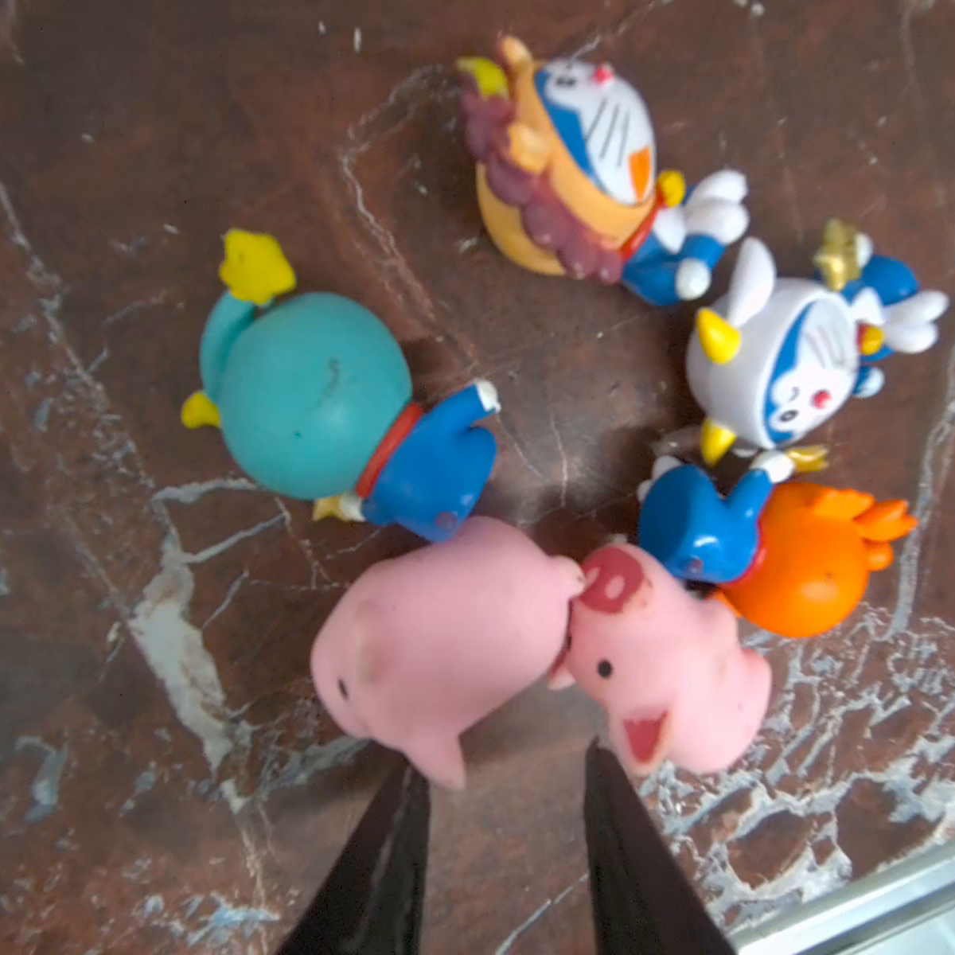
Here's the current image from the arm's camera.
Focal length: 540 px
(1) If the teal-capped figurine located at x=304, y=392 were nudged away from the picture's centre line, which way would it travel, right or left?
Solution: Left
(2) Does the teal-capped figurine located at x=304, y=392 fall inside the left half of the frame?
Solution: Yes
(3) Which arrow key, right or left, moves a cursor on this image from the round pink plastic pig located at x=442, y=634 toward the orange-capped figurine located at x=787, y=545?
Solution: Right
(4) Plotting raw top-origin pixel (x, y) centers on a standard y-up chart, which point sits nearer the chart's top, the round pink plastic pig or the teal-capped figurine located at x=304, y=392?
Solution: The round pink plastic pig
(5) Of the round pink plastic pig or the orange-capped figurine located at x=787, y=545, which one would someone be wrong to call the one on the left in this photo?
Solution: The orange-capped figurine
